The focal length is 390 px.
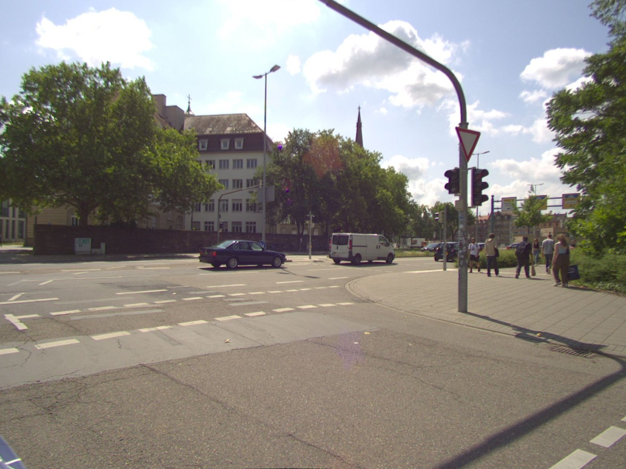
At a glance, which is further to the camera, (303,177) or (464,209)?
(303,177)

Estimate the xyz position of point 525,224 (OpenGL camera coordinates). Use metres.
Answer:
(16.22, 0.71, -30.90)

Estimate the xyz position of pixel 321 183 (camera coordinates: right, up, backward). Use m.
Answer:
(1.08, 7.16, -56.08)

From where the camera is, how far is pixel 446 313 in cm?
964

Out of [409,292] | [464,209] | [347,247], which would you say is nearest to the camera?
[464,209]

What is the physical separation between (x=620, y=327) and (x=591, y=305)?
117 inches

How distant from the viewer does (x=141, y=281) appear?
574 inches

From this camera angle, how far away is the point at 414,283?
16524 mm

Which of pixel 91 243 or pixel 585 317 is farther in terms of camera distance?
pixel 91 243

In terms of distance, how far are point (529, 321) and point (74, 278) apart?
1485 cm

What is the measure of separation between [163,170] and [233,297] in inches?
962

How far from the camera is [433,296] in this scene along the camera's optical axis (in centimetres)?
1258

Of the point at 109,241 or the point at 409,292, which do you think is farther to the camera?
the point at 109,241

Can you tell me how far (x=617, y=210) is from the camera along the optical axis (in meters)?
13.7

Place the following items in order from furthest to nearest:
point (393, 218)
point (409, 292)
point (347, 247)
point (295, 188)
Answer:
point (393, 218), point (295, 188), point (347, 247), point (409, 292)

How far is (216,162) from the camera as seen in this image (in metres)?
61.7

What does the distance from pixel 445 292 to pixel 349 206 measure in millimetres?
46308

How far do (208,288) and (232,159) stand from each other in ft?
166

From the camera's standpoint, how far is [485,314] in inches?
375

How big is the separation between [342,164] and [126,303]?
51.9m

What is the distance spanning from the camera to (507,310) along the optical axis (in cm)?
994

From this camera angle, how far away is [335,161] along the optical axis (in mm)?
57106

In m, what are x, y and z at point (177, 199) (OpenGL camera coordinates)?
(-12.11, 2.99, -34.07)
